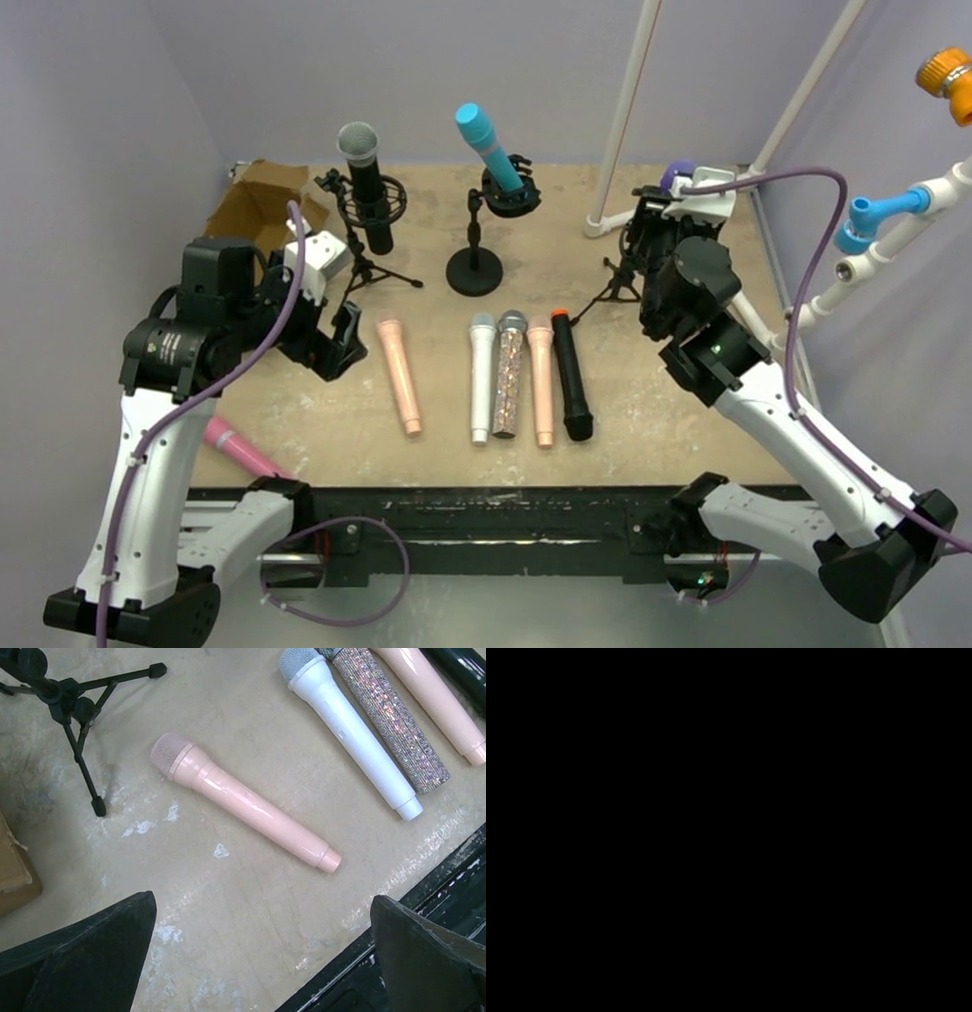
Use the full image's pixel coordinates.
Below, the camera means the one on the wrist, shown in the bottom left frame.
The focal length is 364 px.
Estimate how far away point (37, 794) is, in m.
0.403
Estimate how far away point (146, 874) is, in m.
0.409
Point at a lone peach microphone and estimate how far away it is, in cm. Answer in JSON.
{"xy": [243, 801], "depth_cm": 38.4}
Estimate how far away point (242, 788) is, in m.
0.386
